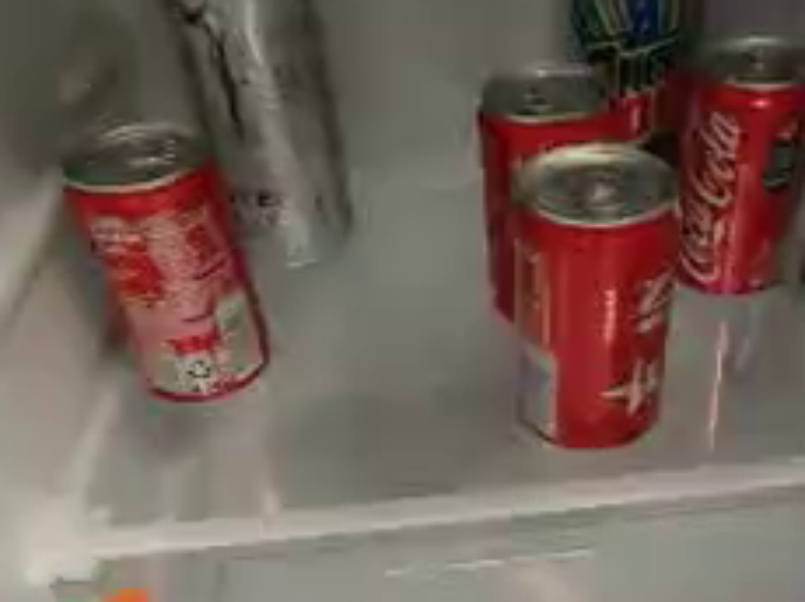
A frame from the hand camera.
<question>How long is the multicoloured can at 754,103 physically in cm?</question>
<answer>11.2 centimetres end to end.</answer>
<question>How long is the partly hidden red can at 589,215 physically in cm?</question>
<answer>11.0 centimetres end to end.</answer>
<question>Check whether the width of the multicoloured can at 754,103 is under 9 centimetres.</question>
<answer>yes</answer>
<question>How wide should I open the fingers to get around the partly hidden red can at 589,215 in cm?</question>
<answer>My estimate is 5.3 centimetres.</answer>
